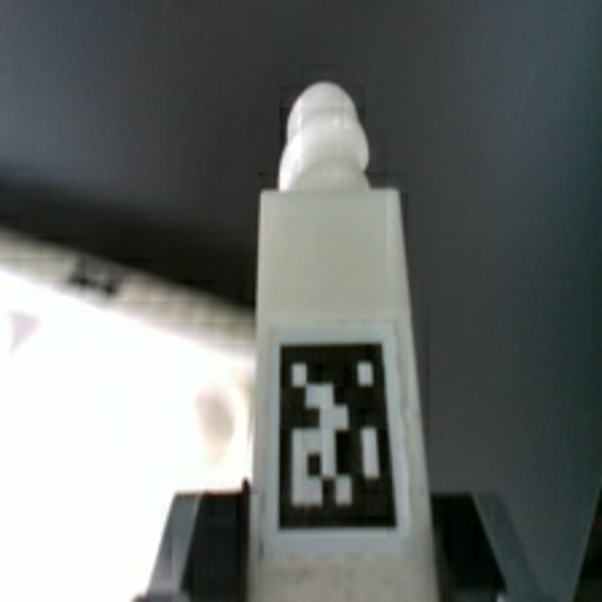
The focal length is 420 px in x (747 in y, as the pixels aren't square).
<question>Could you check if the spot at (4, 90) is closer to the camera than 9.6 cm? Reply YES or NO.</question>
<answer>NO.</answer>
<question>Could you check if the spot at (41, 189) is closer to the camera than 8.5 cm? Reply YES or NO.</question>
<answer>NO.</answer>
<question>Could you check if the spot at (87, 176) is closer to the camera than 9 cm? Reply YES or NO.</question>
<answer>NO.</answer>
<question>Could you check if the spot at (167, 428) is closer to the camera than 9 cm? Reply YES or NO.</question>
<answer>NO.</answer>
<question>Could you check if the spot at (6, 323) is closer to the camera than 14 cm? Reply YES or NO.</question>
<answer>NO.</answer>
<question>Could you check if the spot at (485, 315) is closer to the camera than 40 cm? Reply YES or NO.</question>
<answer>YES.</answer>
